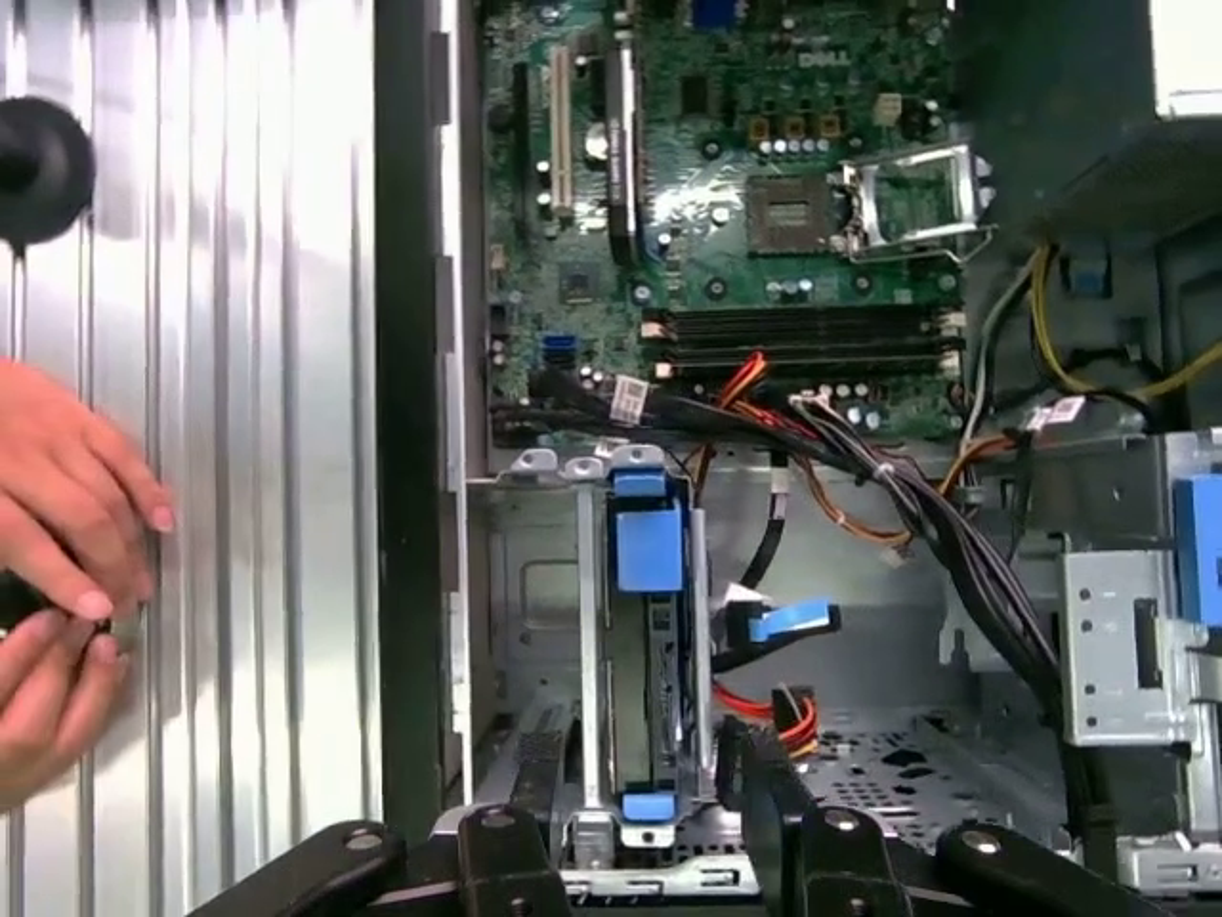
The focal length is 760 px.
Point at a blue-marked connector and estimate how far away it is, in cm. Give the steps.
Position in the image: (1198, 495)
Edges: (1197, 476), (1197, 621)
Apparent span = 621 - 476 = 145 px
True span: about 4.5 cm
Distance from the camera = focal length * true span / apparent span = 760 * 4.5 / 145 = 23.6 cm
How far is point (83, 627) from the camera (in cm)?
37.9
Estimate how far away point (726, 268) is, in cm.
39.3
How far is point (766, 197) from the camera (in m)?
0.39
